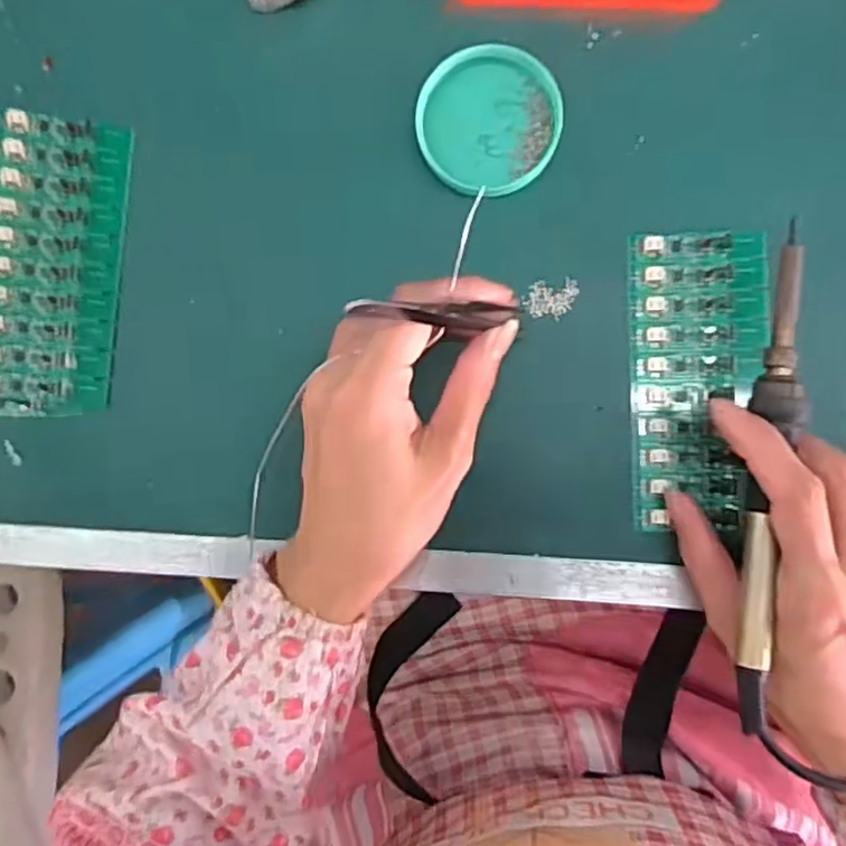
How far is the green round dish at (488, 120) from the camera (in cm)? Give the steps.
Opposite edges: (488, 43), (488, 197)
True size parallel to the image plane ≈ 7.3 cm
Size in pixels = 197 − 43 = 154 px
Focal length ≈ 730 px
Distance = focal length × true size ÷ size in pixels = 730 × 7.3 ÷ 154 = 34.6 cm
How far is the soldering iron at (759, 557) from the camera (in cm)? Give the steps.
Opposite edges: (781, 249), (762, 730)
True size parallel to the image plane ≈ 19.4 cm
Size in pixels = √((781 − 762)² + (730 − 249)²) = 481 px
Distance = focal length × true size ÷ size in pixels = 730 × 19.4 ÷ 481 = 29.4 cm
